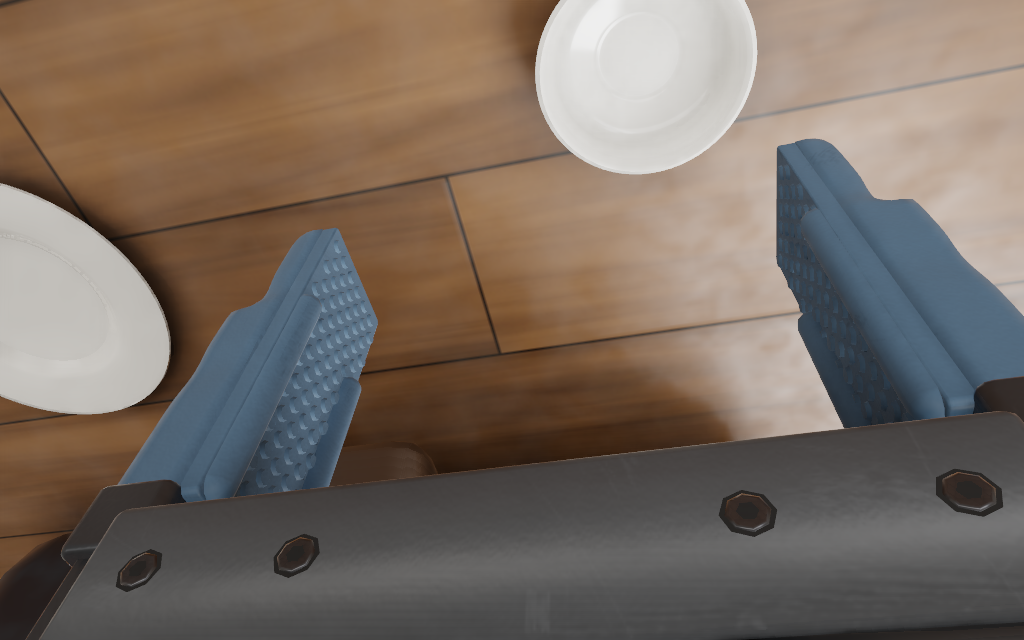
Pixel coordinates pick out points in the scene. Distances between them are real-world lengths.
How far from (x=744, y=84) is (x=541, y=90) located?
0.084m

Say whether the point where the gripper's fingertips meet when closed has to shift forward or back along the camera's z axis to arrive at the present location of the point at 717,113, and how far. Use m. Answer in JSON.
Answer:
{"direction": "forward", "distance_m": 0.140}

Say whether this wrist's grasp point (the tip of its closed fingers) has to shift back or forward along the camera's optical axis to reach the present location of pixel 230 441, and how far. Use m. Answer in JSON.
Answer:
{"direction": "back", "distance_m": 0.052}

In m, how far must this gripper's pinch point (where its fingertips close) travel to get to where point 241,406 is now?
0.077

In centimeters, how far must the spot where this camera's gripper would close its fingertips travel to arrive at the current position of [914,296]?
7.8

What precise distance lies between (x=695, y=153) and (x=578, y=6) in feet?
0.261

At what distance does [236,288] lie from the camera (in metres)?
0.393

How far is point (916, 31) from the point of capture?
0.952ft

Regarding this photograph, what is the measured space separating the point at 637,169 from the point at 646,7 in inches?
2.63

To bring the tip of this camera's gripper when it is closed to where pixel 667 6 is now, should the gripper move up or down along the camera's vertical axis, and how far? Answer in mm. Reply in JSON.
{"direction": "up", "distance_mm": 114}

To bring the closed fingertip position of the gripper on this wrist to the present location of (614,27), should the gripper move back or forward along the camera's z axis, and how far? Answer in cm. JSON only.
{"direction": "forward", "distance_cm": 13.7}

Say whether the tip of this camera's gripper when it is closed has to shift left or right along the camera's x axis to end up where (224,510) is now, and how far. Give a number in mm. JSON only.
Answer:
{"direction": "left", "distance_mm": 42}

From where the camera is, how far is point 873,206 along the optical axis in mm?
109

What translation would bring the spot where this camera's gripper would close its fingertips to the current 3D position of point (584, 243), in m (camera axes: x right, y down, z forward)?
(0.029, -0.024, 0.210)

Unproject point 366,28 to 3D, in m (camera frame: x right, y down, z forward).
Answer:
(-0.065, -0.131, 0.302)

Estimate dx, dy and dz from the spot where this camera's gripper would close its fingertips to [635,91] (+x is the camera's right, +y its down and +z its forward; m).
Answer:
(0.046, -0.086, 0.153)

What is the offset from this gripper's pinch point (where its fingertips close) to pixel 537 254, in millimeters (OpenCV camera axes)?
(4, -18, 216)

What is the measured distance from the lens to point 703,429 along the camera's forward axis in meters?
0.441

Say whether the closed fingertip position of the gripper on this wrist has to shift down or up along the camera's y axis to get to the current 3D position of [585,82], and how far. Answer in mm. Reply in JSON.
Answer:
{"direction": "up", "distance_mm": 89}

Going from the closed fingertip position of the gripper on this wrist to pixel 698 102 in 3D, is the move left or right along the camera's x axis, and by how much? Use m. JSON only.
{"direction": "right", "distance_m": 0.073}
